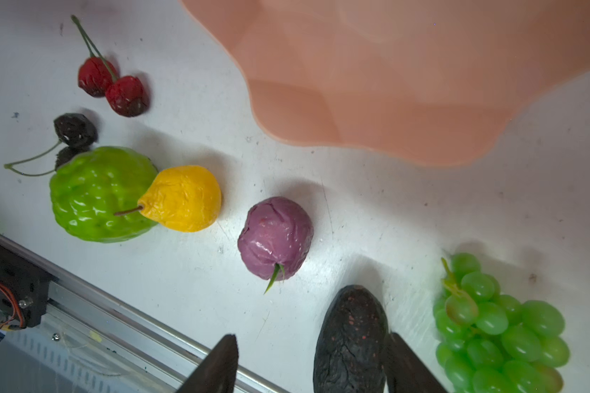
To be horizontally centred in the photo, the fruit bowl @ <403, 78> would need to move left.
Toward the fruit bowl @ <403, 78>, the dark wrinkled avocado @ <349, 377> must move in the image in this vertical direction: up.
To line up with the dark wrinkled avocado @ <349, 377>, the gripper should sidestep right.
